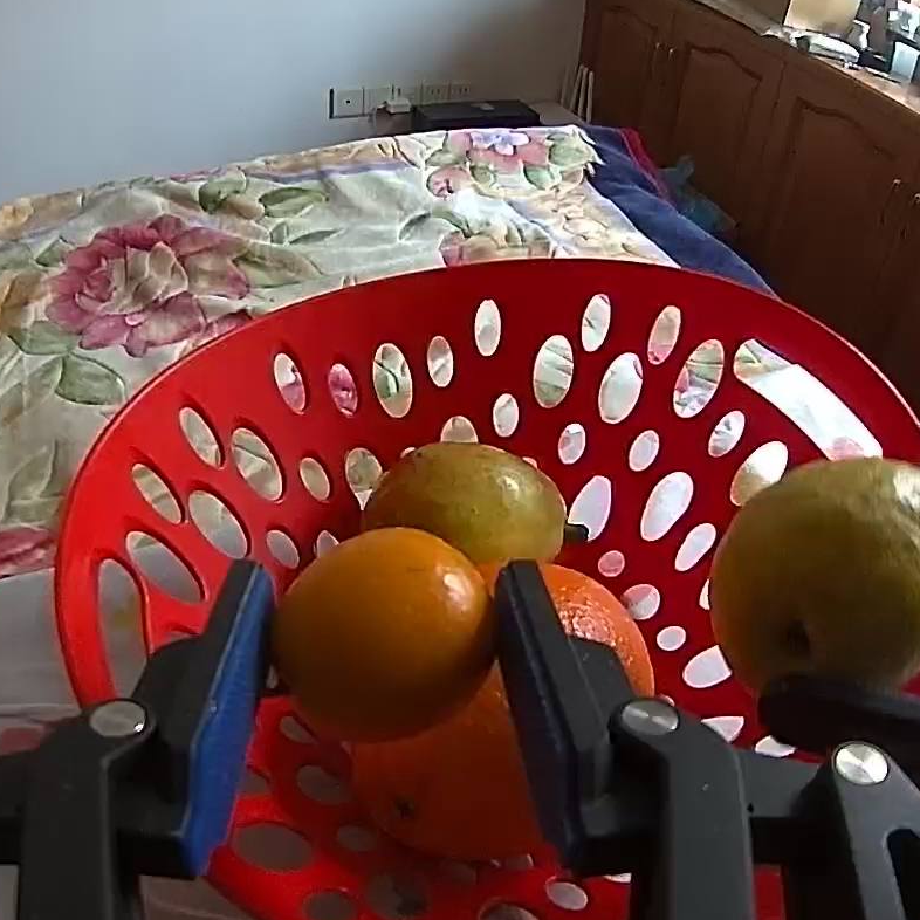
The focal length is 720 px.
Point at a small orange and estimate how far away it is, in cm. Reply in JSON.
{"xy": [385, 640], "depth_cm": 10.2}
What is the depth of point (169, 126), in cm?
169.4
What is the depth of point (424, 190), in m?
1.051
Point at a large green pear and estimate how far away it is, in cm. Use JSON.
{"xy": [842, 570], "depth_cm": 10.9}
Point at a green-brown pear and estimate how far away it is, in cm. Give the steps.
Location: (467, 500)
Endpoints: (385, 474), (563, 540)
Span in pixels = √((563 - 385)² + (540 - 474)²) = 190 px
Actual span ≈ 6.1 cm
Depth = focal length × actual span / span in pixels = 720 × 6.1 / 190 = 23.1 cm
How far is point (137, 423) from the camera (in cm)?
18.6
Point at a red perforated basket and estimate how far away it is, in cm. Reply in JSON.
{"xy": [514, 336], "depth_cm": 26.8}
